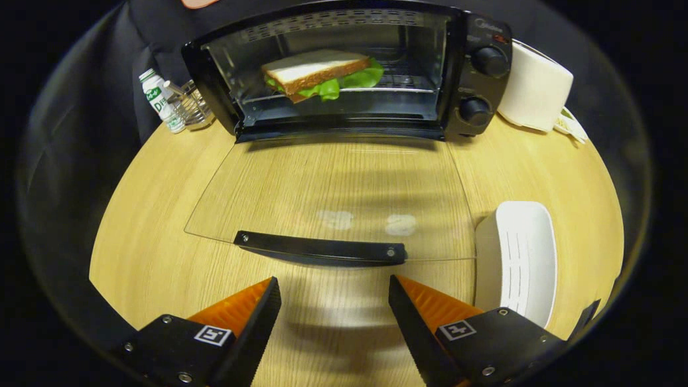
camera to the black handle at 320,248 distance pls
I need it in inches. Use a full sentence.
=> The black handle at 320,248 is at a depth of 5.9 inches.
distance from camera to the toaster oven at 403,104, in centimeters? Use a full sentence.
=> The toaster oven at 403,104 lies at roughly 23.4 centimeters from the camera.
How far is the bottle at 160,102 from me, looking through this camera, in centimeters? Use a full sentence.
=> The bottle at 160,102 is at a depth of 26.0 centimeters.
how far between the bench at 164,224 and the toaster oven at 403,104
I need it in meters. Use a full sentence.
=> A string stretched from the bench at 164,224 to the toaster oven at 403,104 would measure 0.360 meters.
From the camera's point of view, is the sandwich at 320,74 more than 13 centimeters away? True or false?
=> true
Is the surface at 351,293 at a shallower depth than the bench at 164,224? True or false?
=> true
